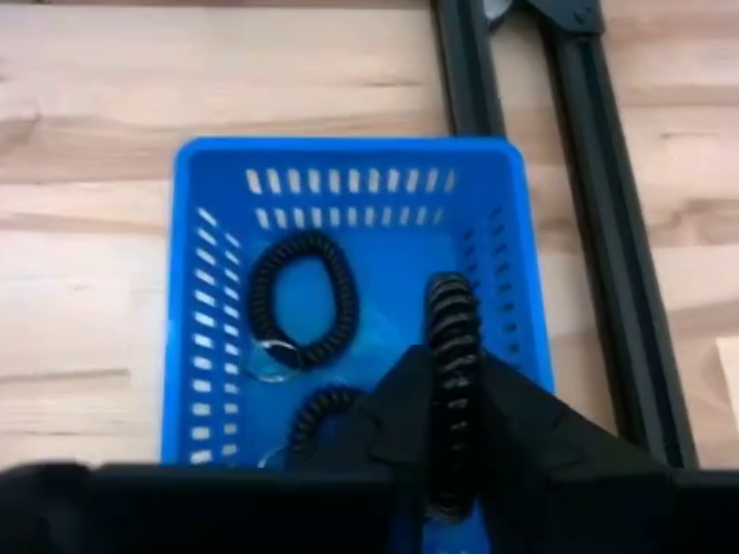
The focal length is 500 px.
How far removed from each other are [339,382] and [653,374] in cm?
12.8

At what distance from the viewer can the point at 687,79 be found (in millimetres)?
256

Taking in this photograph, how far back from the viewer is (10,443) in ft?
0.627

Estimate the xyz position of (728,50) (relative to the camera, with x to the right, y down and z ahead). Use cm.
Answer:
(19.8, -12.5, 26.4)

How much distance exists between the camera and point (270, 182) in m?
0.180

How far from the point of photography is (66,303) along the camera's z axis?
8.07 inches

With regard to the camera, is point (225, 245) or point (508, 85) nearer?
point (225, 245)

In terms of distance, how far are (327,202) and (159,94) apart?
0.332 feet

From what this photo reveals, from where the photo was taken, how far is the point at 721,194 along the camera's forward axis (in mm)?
240

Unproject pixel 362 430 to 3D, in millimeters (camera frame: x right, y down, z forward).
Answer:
(-1, 21, 67)

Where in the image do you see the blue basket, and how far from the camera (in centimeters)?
[214,370], 17.0 centimeters

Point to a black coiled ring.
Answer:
(450, 347)

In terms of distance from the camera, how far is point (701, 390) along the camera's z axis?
8.41 inches

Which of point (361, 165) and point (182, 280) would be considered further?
point (361, 165)

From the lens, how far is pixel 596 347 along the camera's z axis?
21.6 centimetres

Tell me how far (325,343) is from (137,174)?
0.360ft

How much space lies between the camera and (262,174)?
176 mm

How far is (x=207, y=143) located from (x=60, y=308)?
0.323ft

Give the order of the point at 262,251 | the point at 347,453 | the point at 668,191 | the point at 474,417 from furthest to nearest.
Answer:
the point at 668,191
the point at 262,251
the point at 474,417
the point at 347,453
